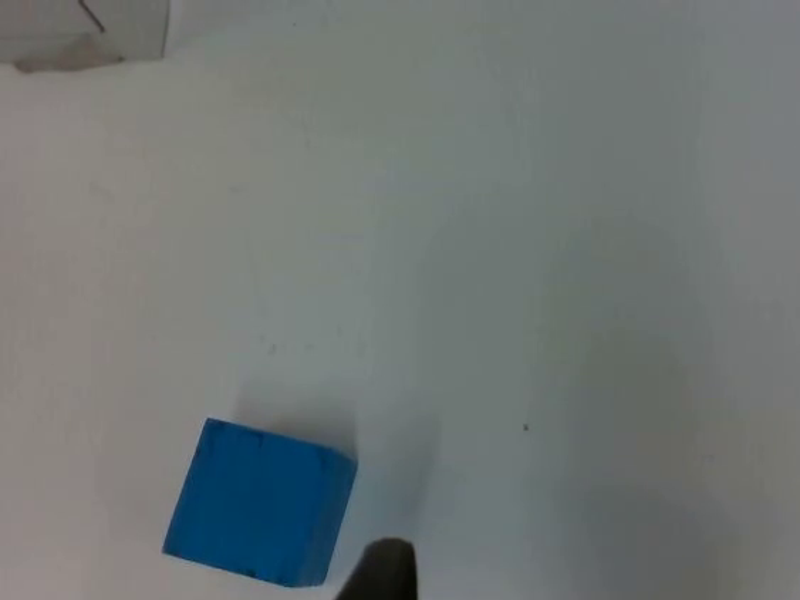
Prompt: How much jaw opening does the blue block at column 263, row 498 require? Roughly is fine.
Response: Around 6 cm.

